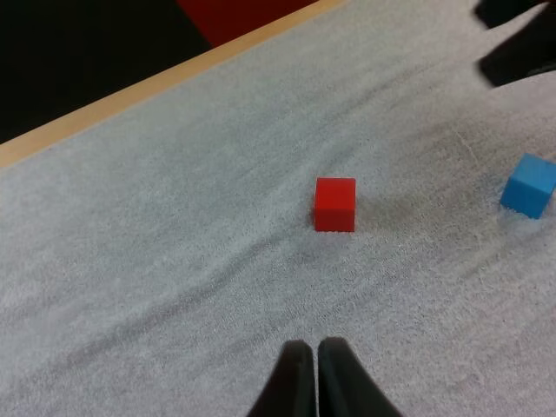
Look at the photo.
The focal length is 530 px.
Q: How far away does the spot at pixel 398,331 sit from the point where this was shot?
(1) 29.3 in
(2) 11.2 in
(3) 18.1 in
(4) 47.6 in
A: (3)
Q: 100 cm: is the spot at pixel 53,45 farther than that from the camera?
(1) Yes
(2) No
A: (2)
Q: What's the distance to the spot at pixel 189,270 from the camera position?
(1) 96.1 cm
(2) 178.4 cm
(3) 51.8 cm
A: (3)
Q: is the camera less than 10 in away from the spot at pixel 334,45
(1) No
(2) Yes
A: (1)
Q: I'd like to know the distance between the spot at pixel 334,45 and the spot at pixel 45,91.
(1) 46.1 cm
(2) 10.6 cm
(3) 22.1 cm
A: (1)
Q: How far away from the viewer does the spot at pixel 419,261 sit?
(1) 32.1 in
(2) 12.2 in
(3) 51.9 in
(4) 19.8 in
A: (4)
